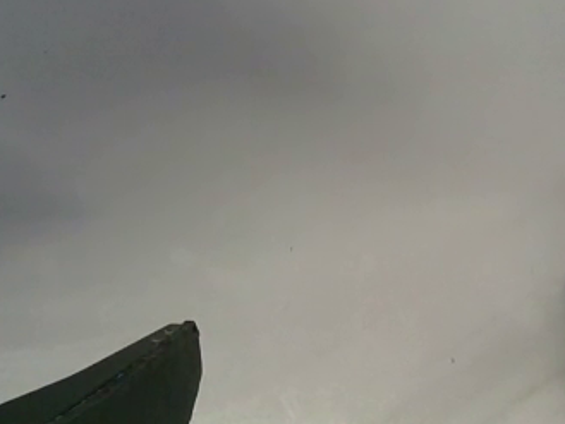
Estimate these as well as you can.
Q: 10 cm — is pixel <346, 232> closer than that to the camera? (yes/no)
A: no
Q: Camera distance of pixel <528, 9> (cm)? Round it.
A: 24 cm
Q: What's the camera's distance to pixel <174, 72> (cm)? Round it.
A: 20 cm
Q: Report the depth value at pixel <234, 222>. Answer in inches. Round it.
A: 8 in
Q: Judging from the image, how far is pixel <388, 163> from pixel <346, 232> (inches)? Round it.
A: 1 in
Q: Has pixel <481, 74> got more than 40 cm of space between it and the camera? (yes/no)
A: no
